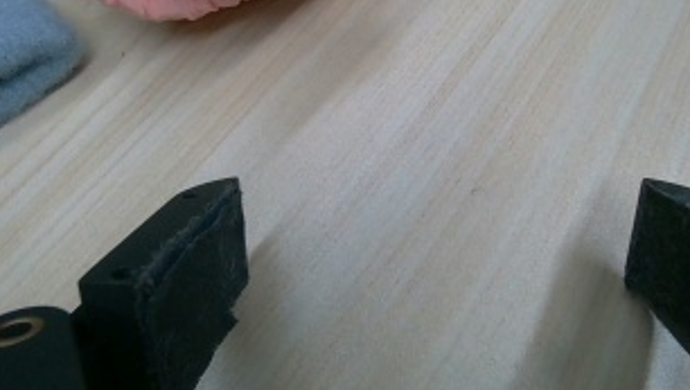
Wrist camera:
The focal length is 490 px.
nearer the camera? pixel 242,235 or pixel 560,86 Answer: pixel 242,235
How far off is pixel 282,199 from whoever took this picture? Answer: 0.115 m
Where along the depth axis is pixel 688,296, counting from the camera? Answer: 0.073 m
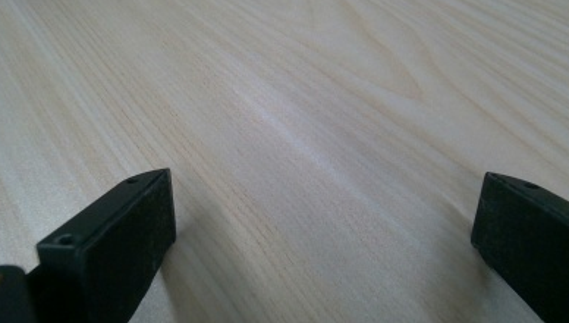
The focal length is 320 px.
nearer the camera? pixel 455,276 or pixel 384,93 Answer: pixel 455,276
How far off is pixel 475,266 from whoever took this picture? Answer: 0.094 m
Where along the depth axis is pixel 54,16, counting from the camera? Answer: 0.145 m
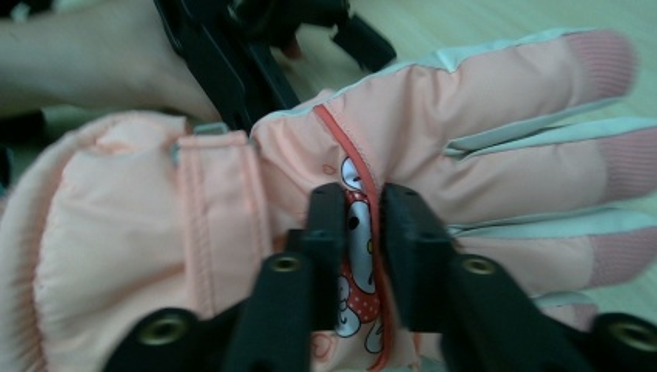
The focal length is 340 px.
How far off is pixel 502,163 from whoever took this picture? Answer: 0.101 m
Where along the depth axis is pixel 484,127, counting from the camera? Answer: 0.103 m
